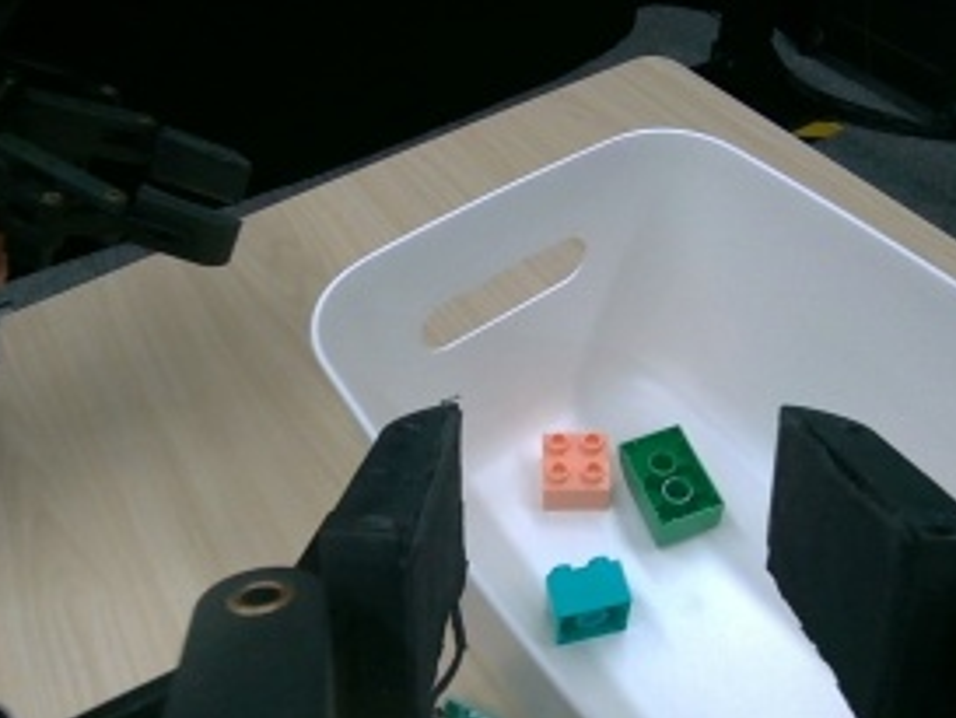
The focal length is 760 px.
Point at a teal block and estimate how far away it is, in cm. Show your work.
Location: (586, 590)
Endpoints: (551, 607), (630, 590)
Apparent size = sqrt((630 - 551)^2 + (607 - 590)^2) = 81 px
Physical size ≈ 3.3 cm
Distance from the camera = focal length * physical size / apparent size = 760 * 3.3 / 81 = 31.0 cm
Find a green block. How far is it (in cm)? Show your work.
Location: (674, 492)
Endpoints: (648, 435), (694, 534)
Apparent size = sqrt((694 - 648)^2 + (534 - 435)^2) = 109 px
Physical size ≈ 5.0 cm
Distance from the camera = focal length * physical size / apparent size = 760 * 5.0 / 109 = 34.9 cm
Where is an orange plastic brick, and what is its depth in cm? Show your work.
Location: (576, 450)
Endpoints: (577, 432), (577, 509)
Apparent size = 509 - 432 = 77 px
Physical size ≈ 3.6 cm
Distance from the camera = focal length * physical size / apparent size = 760 * 3.6 / 77 = 35.5 cm
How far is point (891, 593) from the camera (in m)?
0.071
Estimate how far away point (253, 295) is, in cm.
46.0
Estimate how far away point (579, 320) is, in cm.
36.1
